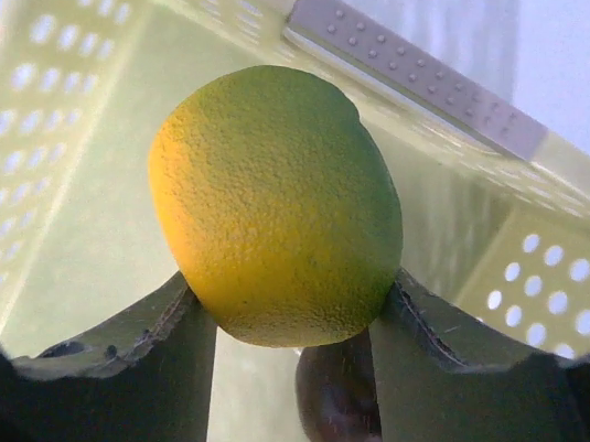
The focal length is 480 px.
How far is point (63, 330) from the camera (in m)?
0.222
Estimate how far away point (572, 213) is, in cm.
17.5
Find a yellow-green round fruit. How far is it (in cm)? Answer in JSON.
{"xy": [278, 204], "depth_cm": 9.7}
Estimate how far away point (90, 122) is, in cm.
20.1
